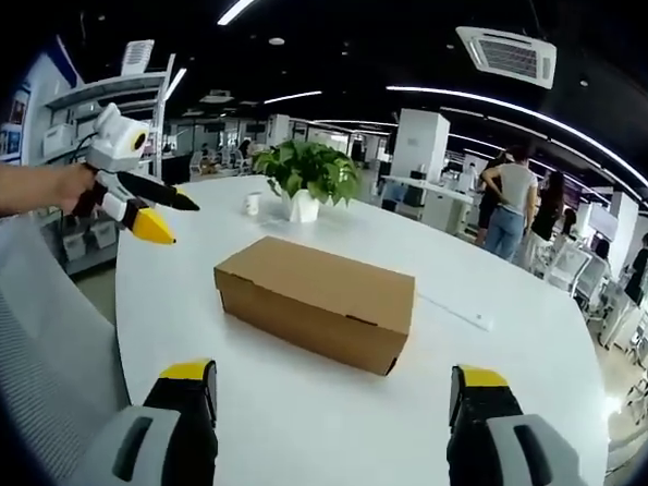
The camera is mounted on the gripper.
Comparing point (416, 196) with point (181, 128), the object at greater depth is point (181, 128).
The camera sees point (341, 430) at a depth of 20 centimetres.
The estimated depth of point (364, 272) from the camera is 37 centimetres.
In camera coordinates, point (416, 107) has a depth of 482 centimetres.
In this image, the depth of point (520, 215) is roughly 159 centimetres.
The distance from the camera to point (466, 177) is 461 centimetres.
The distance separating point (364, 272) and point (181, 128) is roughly 734 centimetres.
